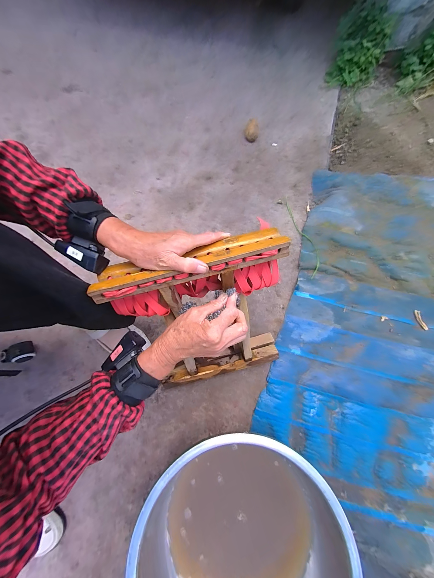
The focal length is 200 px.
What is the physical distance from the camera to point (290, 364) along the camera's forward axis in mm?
530

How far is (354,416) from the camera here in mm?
493

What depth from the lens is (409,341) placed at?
53.6 centimetres

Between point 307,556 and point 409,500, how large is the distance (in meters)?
0.269

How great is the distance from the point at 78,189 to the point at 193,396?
0.506 meters

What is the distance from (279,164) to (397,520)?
3.406 feet

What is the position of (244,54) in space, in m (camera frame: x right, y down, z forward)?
(0.122, -1.051, 0.880)

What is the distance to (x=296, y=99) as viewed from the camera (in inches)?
32.93

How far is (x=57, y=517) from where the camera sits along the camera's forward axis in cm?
43.7

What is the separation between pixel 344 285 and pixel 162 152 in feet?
2.572

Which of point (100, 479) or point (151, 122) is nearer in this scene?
point (100, 479)

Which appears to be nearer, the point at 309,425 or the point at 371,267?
the point at 309,425

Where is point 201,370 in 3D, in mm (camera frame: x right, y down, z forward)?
(-40, 203, 492)

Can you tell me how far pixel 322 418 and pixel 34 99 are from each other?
155.0 centimetres

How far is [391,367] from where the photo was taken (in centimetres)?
51.3

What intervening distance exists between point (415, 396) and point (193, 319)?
0.628 m

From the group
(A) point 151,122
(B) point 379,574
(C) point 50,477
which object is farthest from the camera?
(A) point 151,122

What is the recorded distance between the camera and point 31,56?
82.8 cm

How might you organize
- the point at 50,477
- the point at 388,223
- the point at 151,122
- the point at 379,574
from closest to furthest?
the point at 50,477, the point at 379,574, the point at 388,223, the point at 151,122

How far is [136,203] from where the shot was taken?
2.215ft

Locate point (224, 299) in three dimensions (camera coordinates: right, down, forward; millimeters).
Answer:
(12, 18, 320)

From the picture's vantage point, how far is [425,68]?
2.529 ft

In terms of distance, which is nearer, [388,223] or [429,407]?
[429,407]
